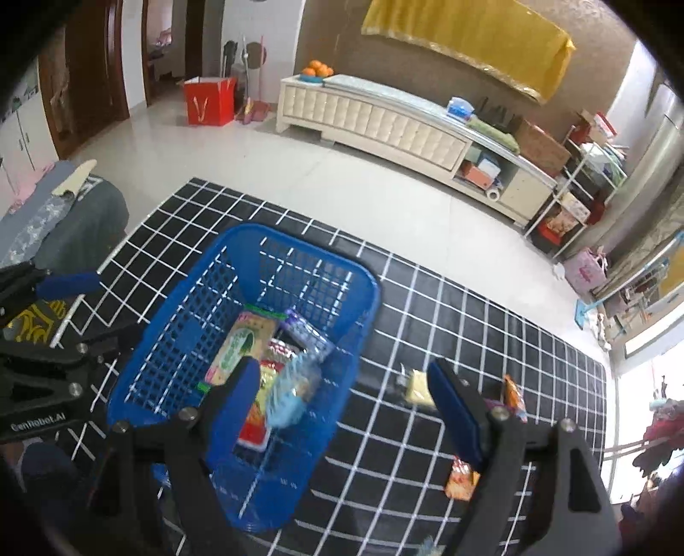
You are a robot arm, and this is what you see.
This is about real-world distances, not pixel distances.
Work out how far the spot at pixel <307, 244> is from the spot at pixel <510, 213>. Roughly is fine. 159 centimeters
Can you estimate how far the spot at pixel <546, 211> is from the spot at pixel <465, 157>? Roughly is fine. 60 centimeters
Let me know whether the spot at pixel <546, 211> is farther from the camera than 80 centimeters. yes
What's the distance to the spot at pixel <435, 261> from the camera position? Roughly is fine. 108 centimeters
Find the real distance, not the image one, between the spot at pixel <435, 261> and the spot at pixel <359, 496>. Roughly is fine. 99 centimeters
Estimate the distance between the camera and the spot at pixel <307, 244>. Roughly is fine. 26 centimeters
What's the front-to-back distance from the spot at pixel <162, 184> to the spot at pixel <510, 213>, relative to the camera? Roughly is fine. 29 centimeters
